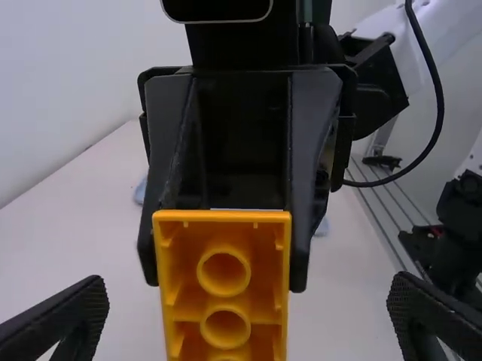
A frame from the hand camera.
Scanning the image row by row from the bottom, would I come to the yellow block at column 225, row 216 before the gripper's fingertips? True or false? False.
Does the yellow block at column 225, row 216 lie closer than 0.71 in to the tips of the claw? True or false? False.
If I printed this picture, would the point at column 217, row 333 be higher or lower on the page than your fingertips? Lower.
